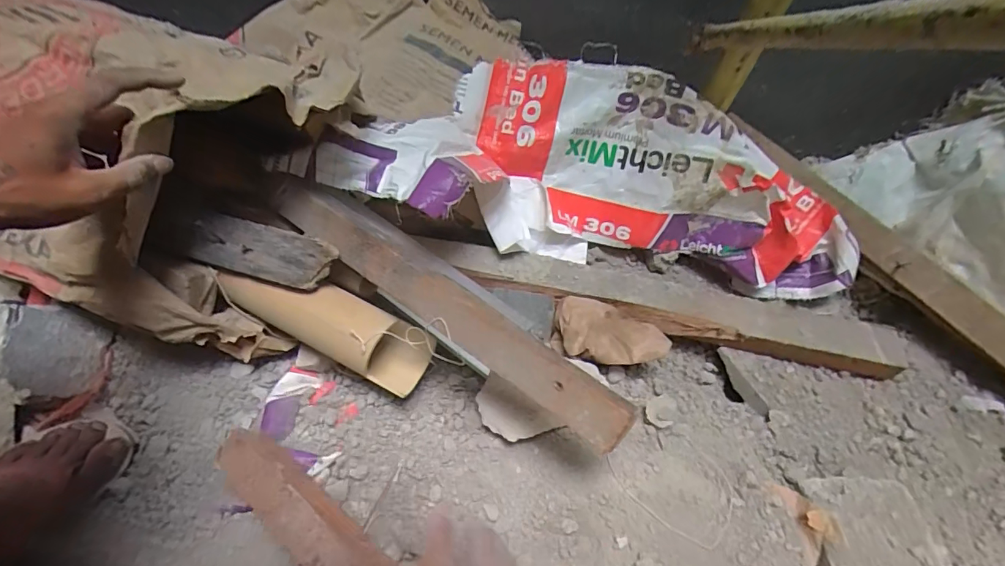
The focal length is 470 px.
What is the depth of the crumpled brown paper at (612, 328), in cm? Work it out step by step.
Opposite edges: (554, 321), (670, 349)
Real span ≈ 13.8 cm
Apparent span = √((670 - 554)² + (349 - 321)²) = 119 px
Depth = focal length × real span / apparent span = 470 × 13.8 / 119 = 54.5 cm
